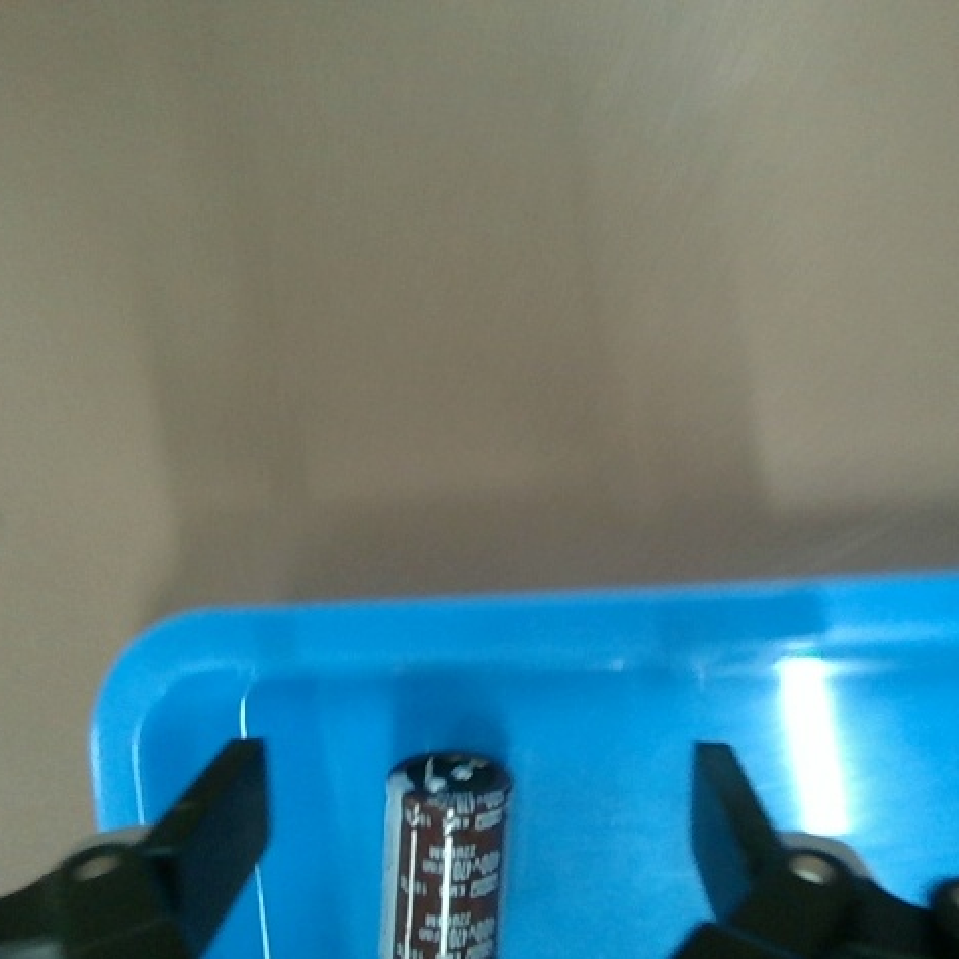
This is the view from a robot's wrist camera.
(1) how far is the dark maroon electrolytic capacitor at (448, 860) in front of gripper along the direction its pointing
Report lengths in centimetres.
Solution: 1.7
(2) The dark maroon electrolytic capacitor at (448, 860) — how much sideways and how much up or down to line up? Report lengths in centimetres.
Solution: 0.9 left, 2.5 down
